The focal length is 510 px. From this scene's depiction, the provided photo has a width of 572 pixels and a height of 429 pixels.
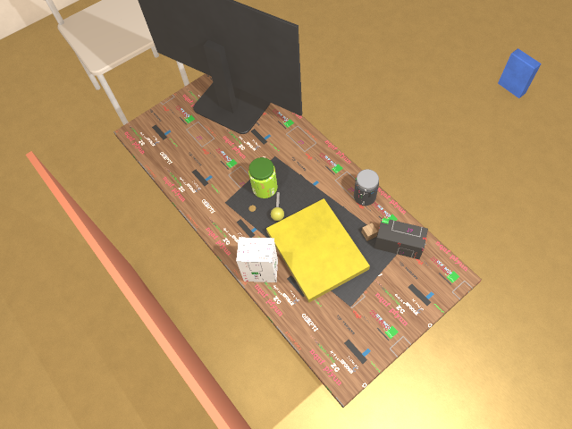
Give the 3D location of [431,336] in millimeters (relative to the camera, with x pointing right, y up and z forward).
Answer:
(602, -506, 2119)

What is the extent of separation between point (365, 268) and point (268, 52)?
0.636 meters

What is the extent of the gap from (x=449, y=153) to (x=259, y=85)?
135.1 cm

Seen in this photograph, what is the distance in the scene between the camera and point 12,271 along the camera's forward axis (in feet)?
7.769

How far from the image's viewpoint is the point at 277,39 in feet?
4.264

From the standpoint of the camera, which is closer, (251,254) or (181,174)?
(251,254)

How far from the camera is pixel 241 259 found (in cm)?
128.2

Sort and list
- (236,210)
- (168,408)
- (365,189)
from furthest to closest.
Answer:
(168,408) > (236,210) > (365,189)

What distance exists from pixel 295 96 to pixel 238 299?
108.6 centimetres

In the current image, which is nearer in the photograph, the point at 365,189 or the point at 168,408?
the point at 365,189

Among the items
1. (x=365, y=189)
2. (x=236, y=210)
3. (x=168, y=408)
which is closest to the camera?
(x=365, y=189)

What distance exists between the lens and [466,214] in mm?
2366

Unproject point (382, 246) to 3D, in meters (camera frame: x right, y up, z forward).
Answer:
(0.264, -0.087, 1.406)

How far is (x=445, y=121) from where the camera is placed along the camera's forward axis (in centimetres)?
261.6

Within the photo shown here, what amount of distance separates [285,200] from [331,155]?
21.0 centimetres

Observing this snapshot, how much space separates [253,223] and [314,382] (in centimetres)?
88.8

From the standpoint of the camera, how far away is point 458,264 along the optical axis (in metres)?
1.401

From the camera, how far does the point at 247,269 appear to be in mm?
1330

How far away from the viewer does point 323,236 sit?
4.692ft

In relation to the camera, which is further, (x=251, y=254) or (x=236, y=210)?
(x=236, y=210)

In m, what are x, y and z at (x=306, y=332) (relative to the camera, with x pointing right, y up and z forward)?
(0.053, -0.308, 1.339)

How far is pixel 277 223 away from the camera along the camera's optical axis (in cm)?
145.7

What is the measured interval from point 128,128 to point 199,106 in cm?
24.5
